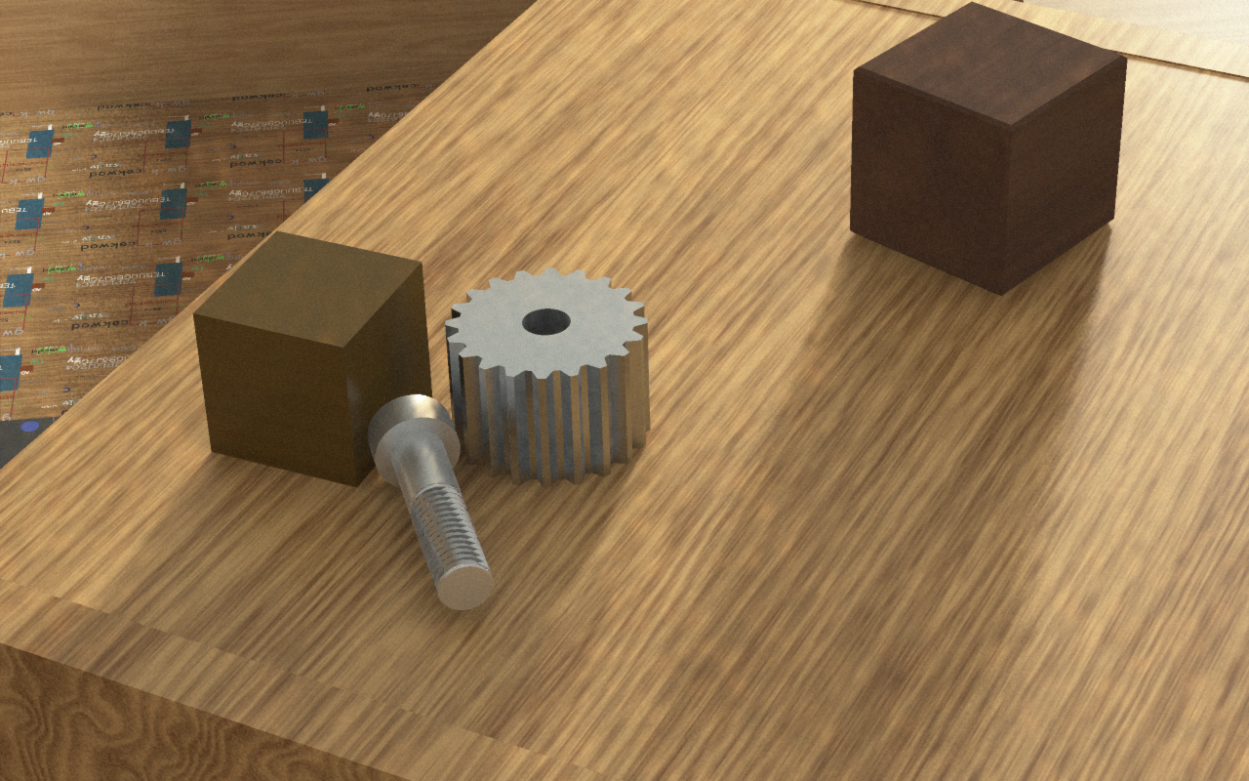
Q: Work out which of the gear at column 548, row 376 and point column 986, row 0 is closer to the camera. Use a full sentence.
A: Weighing the gear at column 548, row 376 against point column 986, row 0 for camera distance, the nearer is the gear at column 548, row 376.
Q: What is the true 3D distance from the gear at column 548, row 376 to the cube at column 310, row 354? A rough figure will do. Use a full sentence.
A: The gear at column 548, row 376 and the cube at column 310, row 354 sit about 4 centimeters from each other.
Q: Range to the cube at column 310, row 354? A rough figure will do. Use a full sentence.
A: The depth of the cube at column 310, row 354 is 50 centimeters.
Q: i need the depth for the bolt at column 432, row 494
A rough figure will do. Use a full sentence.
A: In camera coordinates, the bolt at column 432, row 494 has a depth of 49 centimeters.
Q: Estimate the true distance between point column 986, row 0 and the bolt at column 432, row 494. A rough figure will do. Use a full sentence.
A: The actual distance between point column 986, row 0 and the bolt at column 432, row 494 is close to 24 centimeters.
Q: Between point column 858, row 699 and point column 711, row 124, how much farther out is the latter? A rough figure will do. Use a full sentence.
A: The distance from the camera to point column 711, row 124 exceeds that to point column 858, row 699 by 16 centimeters.
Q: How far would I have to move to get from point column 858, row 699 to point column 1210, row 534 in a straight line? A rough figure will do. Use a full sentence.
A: The distance separating point column 858, row 699 and point column 1210, row 534 is roughly 8 centimeters.
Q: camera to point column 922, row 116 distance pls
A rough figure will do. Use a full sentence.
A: Along the camera's viewing axis, point column 922, row 116 is 55 centimeters out.
